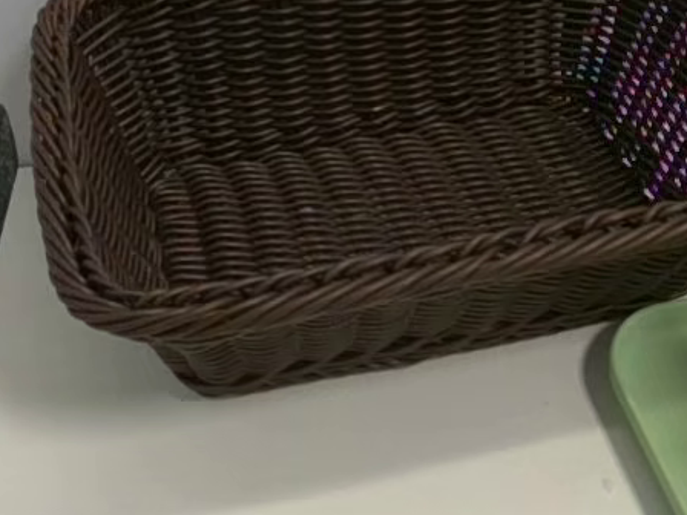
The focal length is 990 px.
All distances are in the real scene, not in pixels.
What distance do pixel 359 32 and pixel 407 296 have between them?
0.181 metres

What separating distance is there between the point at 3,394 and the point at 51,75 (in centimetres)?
13.4

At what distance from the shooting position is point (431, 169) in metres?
0.483

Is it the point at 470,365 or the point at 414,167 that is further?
the point at 414,167

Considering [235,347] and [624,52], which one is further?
[624,52]

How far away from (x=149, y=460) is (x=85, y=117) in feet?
0.463

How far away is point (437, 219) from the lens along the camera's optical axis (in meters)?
0.462

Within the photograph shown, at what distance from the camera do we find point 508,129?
0.501m

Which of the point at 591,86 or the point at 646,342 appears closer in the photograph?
the point at 646,342

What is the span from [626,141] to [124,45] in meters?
0.243

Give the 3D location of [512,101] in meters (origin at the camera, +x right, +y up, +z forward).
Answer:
(0.087, 0.081, 0.512)

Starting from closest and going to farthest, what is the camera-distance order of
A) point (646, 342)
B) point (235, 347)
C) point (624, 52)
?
point (235, 347), point (646, 342), point (624, 52)

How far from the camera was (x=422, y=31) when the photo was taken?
47.3 centimetres

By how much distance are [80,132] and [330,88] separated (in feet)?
0.453

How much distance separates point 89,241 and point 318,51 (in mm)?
177

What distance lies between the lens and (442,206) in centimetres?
46.8

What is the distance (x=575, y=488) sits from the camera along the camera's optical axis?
0.384 meters

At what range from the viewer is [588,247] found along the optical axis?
333mm

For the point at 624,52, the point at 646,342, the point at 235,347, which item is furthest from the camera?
the point at 624,52

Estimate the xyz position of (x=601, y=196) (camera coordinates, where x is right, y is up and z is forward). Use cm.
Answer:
(12.1, 2.9, 47.0)

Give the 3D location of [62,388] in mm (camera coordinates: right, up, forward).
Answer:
(-118, -54, 414)

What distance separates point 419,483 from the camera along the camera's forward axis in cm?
38.5

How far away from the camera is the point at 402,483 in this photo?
385mm
